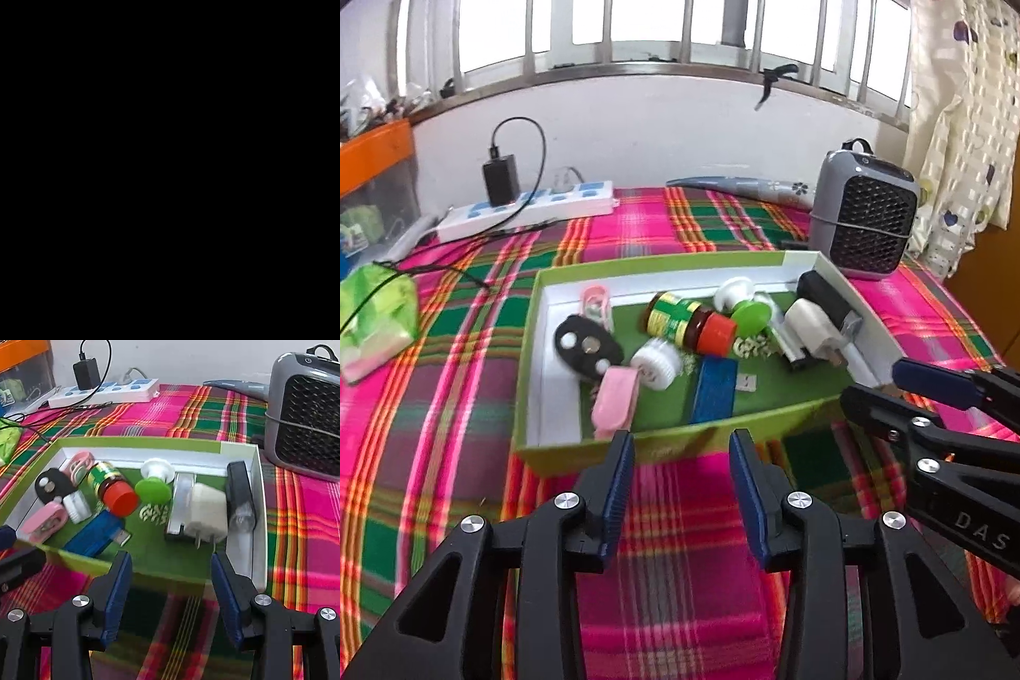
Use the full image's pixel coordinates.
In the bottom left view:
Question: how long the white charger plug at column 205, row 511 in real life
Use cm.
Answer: 4.5

